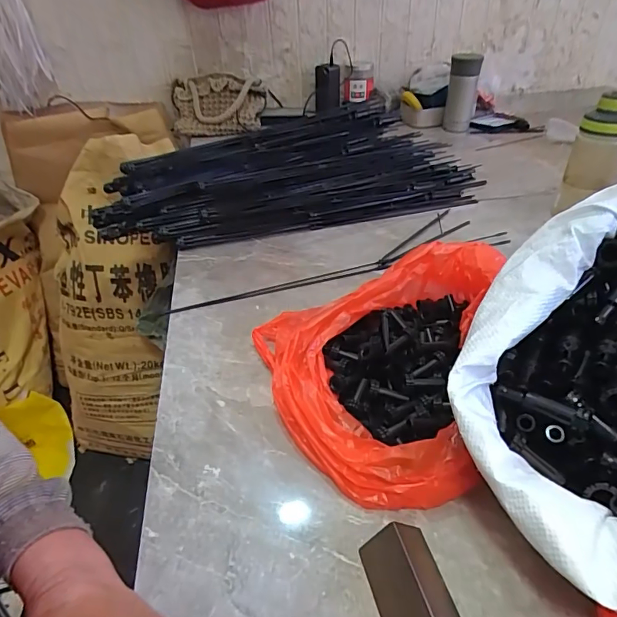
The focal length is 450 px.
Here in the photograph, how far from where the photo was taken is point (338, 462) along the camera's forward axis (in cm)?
36.9

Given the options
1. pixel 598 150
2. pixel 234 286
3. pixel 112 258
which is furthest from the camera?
pixel 112 258

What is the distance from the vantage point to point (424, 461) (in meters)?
0.343

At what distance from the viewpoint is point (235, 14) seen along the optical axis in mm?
1395

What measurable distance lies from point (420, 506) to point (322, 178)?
63.5 cm

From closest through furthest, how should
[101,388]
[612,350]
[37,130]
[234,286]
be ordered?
1. [612,350]
2. [234,286]
3. [101,388]
4. [37,130]

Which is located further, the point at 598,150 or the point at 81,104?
the point at 81,104

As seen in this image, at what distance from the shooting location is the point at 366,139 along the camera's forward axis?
3.114 ft

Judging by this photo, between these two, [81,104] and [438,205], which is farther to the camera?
[81,104]

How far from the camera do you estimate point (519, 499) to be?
0.284 meters

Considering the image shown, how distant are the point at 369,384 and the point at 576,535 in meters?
0.195

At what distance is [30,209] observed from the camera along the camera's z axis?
4.719 ft

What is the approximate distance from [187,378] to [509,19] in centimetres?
145.8

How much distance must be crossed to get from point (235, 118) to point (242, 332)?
928 mm

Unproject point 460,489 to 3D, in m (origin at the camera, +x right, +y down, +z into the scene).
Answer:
(0.120, 0.143, 0.355)

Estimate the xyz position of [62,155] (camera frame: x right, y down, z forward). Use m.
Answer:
(-0.763, -0.475, 1.393)

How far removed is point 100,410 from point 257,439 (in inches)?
38.69

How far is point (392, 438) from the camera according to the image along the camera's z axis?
0.369m

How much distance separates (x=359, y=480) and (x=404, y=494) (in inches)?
1.45

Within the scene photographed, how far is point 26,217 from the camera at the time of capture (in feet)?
4.704

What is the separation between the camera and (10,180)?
1455 mm

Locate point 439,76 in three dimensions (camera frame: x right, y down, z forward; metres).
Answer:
(0.373, -0.661, 1.277)

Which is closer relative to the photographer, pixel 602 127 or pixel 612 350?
pixel 612 350
